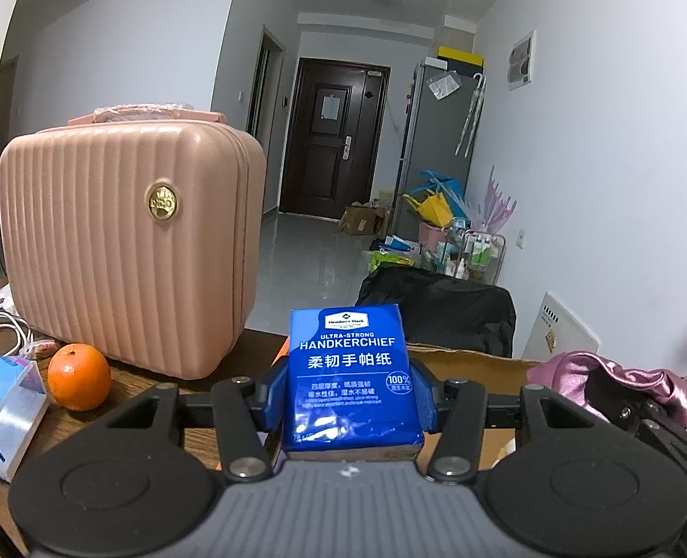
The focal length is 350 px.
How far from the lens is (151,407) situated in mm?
84

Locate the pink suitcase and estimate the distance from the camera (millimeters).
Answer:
[129, 247], 247 millimeters

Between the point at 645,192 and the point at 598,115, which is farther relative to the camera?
the point at 598,115

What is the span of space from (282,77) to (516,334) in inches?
141.15

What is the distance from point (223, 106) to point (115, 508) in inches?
110.97

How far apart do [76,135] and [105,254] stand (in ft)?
0.361

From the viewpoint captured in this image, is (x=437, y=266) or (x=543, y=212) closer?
(x=543, y=212)

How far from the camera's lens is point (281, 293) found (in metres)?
2.394

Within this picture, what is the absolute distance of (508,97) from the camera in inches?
72.28

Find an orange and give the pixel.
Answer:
[78,377]

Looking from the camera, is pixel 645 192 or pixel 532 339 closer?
pixel 645 192

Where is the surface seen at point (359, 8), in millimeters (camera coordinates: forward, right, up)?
(3142, 167, 3100)

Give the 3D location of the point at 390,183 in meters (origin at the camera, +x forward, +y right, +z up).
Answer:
(4.433, 0.606, 1.241)

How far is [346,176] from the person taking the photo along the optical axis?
4439 mm

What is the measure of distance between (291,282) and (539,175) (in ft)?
6.026

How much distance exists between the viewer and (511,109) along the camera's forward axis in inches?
71.08

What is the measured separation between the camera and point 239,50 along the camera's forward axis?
2.293 metres

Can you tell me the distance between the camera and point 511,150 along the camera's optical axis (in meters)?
1.791

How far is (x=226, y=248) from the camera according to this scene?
279 mm
